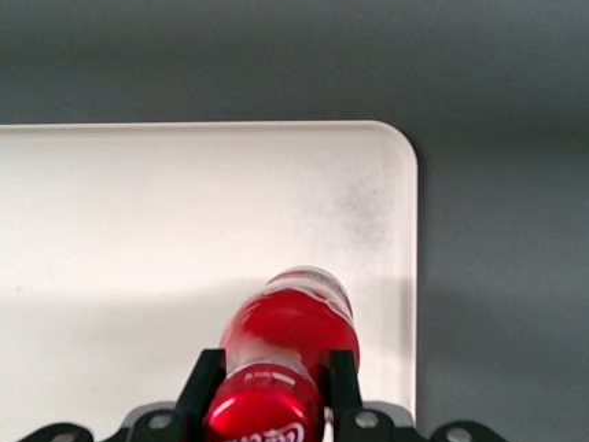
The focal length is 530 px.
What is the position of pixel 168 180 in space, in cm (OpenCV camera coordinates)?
(-9.4, -3.0, 39.3)

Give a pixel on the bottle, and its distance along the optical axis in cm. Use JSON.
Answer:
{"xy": [276, 390], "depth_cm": 11.6}

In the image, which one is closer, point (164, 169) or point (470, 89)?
point (470, 89)

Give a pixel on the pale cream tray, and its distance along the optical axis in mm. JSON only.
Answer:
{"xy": [105, 239], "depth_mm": 399}

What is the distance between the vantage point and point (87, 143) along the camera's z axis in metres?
0.401

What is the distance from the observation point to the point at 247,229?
386 millimetres

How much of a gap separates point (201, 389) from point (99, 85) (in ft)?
1.083

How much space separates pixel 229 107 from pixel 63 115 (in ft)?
0.428

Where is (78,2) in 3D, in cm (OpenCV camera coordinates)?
(-16.7, -17.0, 40.2)

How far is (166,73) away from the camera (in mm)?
394

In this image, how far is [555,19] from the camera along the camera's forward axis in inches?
14.08

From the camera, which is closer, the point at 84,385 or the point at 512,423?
the point at 512,423

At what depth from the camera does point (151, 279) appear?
0.395 meters

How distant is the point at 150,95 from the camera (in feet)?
1.297

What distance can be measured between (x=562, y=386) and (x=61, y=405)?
360mm

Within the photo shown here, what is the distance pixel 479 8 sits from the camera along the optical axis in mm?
364

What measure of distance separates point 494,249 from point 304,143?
0.500 feet

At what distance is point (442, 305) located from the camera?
1.208ft

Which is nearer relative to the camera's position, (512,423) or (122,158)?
(512,423)
